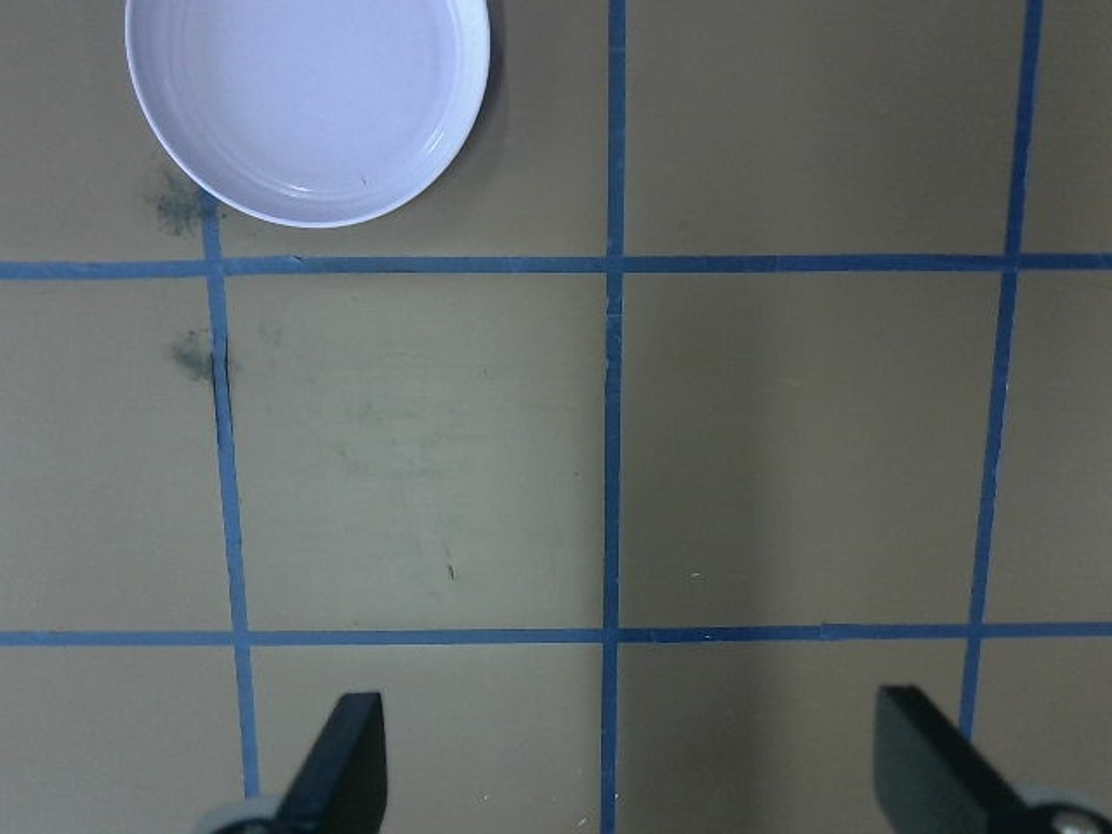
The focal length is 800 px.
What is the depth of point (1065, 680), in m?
0.540
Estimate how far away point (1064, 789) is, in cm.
55.4
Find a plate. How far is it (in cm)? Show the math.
Location: (315, 112)
Endpoints: (145, 113), (476, 113)
Apparent span = 476 - 145 = 331 px
Real span ~ 18.3 cm
Depth = focal length * real span / apparent span = 800 * 18.3 / 331 = 44.2 cm
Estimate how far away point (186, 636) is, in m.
0.527
